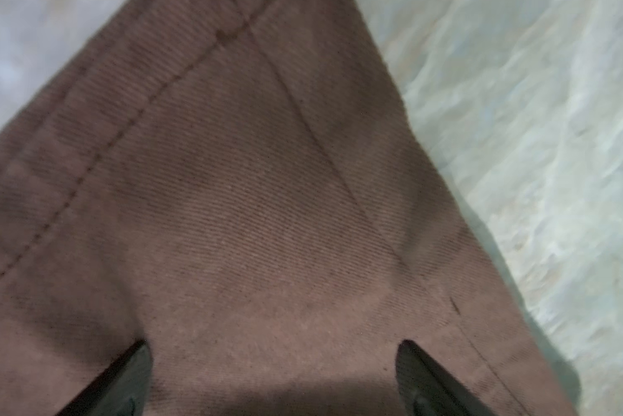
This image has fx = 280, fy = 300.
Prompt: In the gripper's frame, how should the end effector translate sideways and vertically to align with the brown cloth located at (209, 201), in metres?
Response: Move the gripper 0.017 metres to the left and 0.048 metres up.

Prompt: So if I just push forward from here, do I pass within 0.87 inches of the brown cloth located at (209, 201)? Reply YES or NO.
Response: NO

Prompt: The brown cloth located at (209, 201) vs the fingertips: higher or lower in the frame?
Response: In the frame, the brown cloth located at (209, 201) appears higher than the fingertips.

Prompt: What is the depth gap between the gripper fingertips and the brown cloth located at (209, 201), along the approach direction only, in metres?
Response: The brown cloth located at (209, 201): 0.012 metres.

